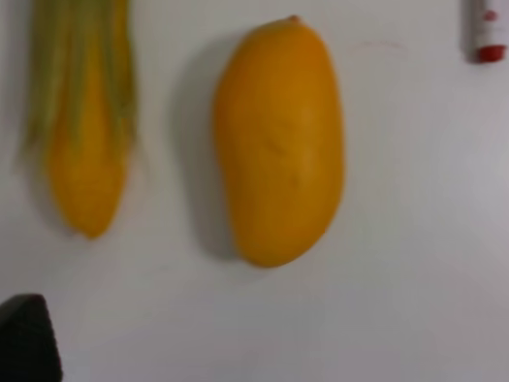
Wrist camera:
**Question:** check: width of the mango < 4 in? Write 1 for yes and 0 for no.
**Answer:** 1

**Question:** How far away does the mango sit from the point where this was shot?
**Answer:** about 10.0 in

**Question:** Along whichever side is longest, how long is the mango?
**Answer:** about 4.3 in

